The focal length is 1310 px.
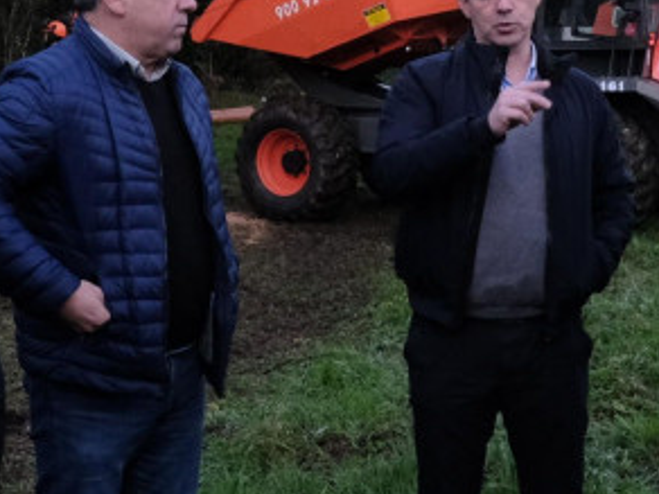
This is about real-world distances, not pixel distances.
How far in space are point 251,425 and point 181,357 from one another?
2438mm

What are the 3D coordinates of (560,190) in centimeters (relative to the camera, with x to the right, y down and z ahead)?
(55, -13, 314)

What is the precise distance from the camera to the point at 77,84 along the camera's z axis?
2830 millimetres

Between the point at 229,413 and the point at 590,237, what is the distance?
2791 mm

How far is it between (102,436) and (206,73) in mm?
17570

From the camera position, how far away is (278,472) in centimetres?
476

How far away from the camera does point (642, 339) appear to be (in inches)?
252

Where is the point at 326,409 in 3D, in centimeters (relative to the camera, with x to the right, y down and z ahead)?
(-2, 69, 556)

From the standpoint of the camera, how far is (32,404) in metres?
2.92

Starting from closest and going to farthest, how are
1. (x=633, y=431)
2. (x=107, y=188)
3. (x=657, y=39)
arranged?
(x=107, y=188) → (x=633, y=431) → (x=657, y=39)

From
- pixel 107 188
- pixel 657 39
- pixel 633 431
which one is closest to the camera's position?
pixel 107 188

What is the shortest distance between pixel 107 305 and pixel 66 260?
144mm

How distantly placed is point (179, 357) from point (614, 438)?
100 inches

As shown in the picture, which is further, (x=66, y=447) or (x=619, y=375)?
(x=619, y=375)

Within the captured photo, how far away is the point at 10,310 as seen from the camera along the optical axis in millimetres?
7704

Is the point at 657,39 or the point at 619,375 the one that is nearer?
the point at 619,375

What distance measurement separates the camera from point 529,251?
123 inches

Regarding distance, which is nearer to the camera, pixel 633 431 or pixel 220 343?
pixel 220 343

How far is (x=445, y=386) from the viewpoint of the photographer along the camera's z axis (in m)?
3.13

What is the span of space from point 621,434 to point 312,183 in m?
5.55

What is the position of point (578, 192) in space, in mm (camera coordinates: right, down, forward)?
(599, -129, 3170)

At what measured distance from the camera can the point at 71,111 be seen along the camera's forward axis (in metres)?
2.80

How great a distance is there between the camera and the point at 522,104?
2.92 meters
